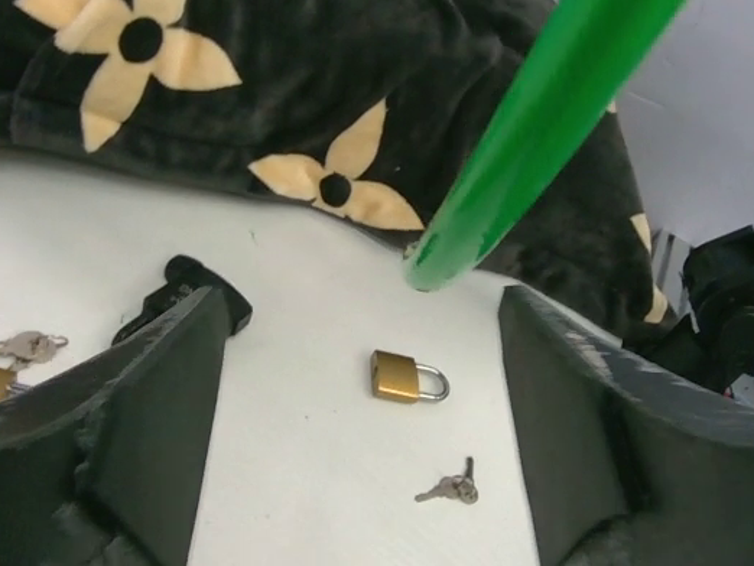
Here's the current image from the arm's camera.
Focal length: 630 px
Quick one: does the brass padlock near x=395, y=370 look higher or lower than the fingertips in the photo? lower
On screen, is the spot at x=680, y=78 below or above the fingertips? above
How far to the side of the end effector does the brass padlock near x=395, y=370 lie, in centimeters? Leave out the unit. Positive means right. 1.9
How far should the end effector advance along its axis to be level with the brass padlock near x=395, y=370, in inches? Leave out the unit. 4.8
